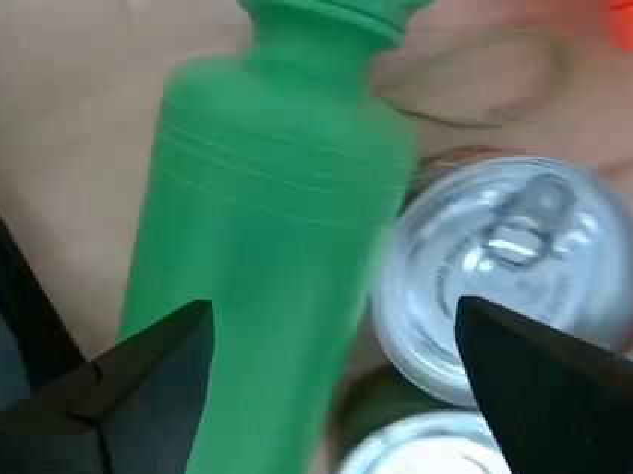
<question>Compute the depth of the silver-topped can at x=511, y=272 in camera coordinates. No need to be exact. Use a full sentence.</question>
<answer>Along the camera's viewing axis, the silver-topped can at x=511, y=272 is 6 inches out.</answer>
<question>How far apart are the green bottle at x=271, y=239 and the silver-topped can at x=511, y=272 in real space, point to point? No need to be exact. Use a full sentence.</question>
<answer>The actual distance between the green bottle at x=271, y=239 and the silver-topped can at x=511, y=272 is close to 3 inches.</answer>
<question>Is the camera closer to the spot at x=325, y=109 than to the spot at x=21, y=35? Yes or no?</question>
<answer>yes</answer>
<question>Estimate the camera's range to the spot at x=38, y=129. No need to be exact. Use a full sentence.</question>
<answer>In camera coordinates, the spot at x=38, y=129 has a depth of 7 inches.</answer>
